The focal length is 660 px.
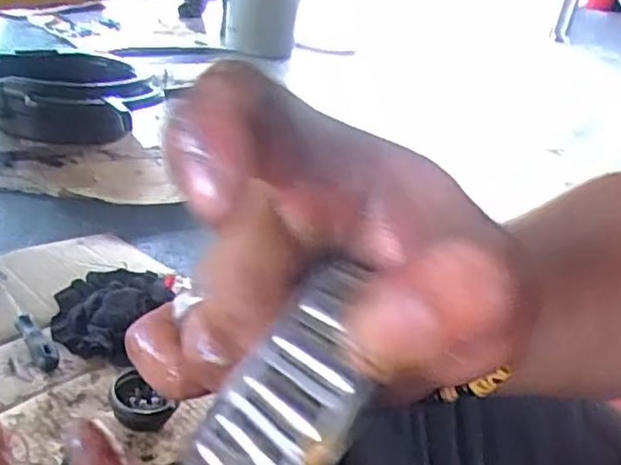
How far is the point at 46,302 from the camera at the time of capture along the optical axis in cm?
85.8

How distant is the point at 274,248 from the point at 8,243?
0.971 metres

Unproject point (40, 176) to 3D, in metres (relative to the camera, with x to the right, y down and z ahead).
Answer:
(-0.503, -0.104, 1.199)

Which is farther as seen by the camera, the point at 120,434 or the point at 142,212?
the point at 142,212

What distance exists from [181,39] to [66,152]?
1513mm

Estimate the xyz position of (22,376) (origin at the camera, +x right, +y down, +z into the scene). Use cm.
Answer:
(-32.7, 16.4, 73.0)

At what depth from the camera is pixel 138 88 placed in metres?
1.366

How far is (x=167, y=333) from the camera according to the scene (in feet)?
0.585

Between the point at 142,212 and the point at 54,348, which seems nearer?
the point at 54,348

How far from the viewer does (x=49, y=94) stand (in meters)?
1.257

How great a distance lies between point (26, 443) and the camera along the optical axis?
2.098ft

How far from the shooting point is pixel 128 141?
1404 millimetres

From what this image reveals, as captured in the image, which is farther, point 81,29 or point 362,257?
point 81,29

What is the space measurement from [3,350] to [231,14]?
2.098m

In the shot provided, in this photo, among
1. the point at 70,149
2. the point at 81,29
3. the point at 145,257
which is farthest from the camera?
the point at 81,29

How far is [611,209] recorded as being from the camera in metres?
0.337

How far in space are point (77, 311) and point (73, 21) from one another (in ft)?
6.020

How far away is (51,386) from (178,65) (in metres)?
1.605

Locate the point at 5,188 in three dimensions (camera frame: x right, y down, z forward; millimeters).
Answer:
(-553, -80, 1164)

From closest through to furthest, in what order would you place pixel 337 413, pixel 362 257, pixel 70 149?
pixel 337 413 < pixel 362 257 < pixel 70 149

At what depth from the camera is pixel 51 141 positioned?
4.431 feet

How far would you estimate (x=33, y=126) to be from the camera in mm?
1334
